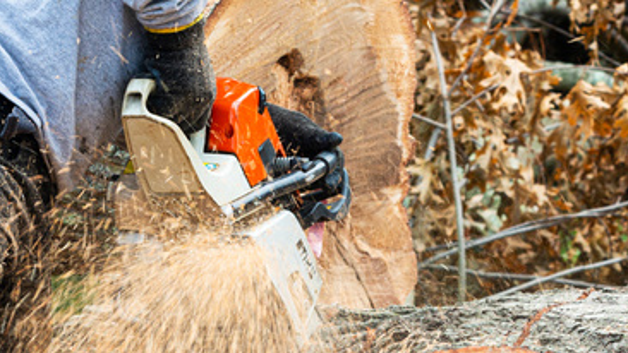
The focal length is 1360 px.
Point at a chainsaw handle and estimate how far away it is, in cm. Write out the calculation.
Location: (287, 182)
Opposite edges: (232, 209), (337, 156)
Size in pixels = √((337 - 232)² + (209 - 156)²) = 118 px
Physical size ≈ 12.0 cm
Distance = focal length · physical size / size in pixels = 1360 · 12.0 / 118 = 138.3 cm
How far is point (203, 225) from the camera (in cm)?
133.0
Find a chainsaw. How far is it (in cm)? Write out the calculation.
Location: (242, 184)
Opposite edges: (129, 84), (321, 280)
Size in pixels = √((321 - 129)² + (280 - 84)²) = 274 px
Physical size ≈ 26.8 cm
Distance = focal length · physical size / size in pixels = 1360 · 26.8 / 274 = 133.0 cm
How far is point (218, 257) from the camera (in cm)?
132.0
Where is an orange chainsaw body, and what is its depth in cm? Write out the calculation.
Location: (244, 129)
Opposite edges: (223, 77), (261, 180)
Size in pixels = √((261 - 223)² + (180 - 77)²) = 110 px
Physical size ≈ 11.0 cm
Distance = focal length · physical size / size in pixels = 1360 · 11.0 / 110 = 136.0 cm
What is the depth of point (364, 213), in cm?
172.1
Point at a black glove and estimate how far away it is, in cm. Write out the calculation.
Location: (321, 149)
Opposite edges: (290, 110), (337, 220)
Size in pixels = √((337 - 290)² + (220 - 110)²) = 120 px
Physical size ≈ 13.0 cm
Distance = focal length · physical size / size in pixels = 1360 · 13.0 / 120 = 147.3 cm
